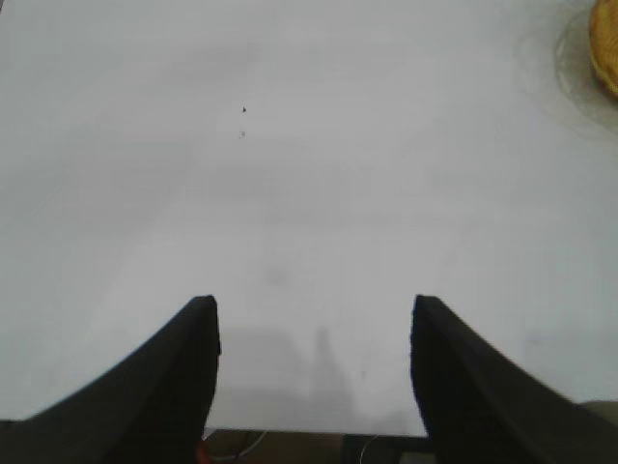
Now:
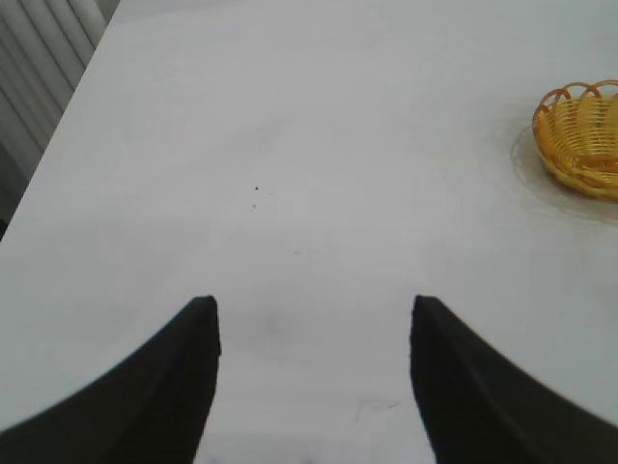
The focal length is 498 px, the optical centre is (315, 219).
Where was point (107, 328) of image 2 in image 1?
[90, 287]
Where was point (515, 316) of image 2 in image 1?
[539, 265]
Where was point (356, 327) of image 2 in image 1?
[362, 281]
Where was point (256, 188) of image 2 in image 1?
[243, 109]
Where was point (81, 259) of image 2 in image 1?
[49, 205]
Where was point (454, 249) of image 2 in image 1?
[476, 184]
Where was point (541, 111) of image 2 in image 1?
[601, 3]
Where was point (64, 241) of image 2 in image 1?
[26, 182]
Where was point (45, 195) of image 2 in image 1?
out of view
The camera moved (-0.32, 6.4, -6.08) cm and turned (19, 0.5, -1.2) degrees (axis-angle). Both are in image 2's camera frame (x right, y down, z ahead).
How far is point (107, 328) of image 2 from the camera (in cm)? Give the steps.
Same point in image 1: (90, 287)
Lens distortion: small
With the camera's turn undone = (90, 287) rotated by (-19, -0.5, 1.2) degrees = (57, 465)
Shift in y = 465 − 328 = 137 px
Pixels from centre = 465 − 219 = 246 px
Depth = (focal length × move down − pixels from centre × move ahead) ÷ shift = (498 × 6.4 − 246 × (-6.08)) ÷ 137 = (3187.2 − (-1495.68)) ÷ 137 = 4682.88 ÷ 137 = 34.2 cm
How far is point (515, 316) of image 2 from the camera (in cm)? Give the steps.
Same point in image 1: (539, 265)
Lens distortion: small
With the camera's turn undone = (539, 265) rotated by (-19, -0.5, 1.2) degrees = (552, 448)
Shift in y = 448 − 316 = 132 px
Pixels from centre = 448 − 219 = 229 px
Depth = (focal length × move down − pixels from centre × move ahead) ÷ shift = (498 × 6.4 − 229 × (-6.08)) ÷ 132 = (3187.2 − (-1392.32)) ÷ 132 = 4579.52 ÷ 132 = 34.7 cm
